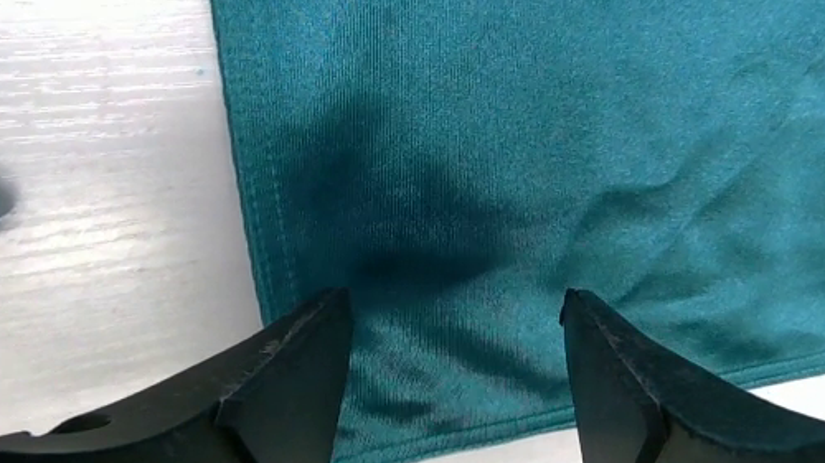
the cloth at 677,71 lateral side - right
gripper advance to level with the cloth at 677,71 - 49 mm
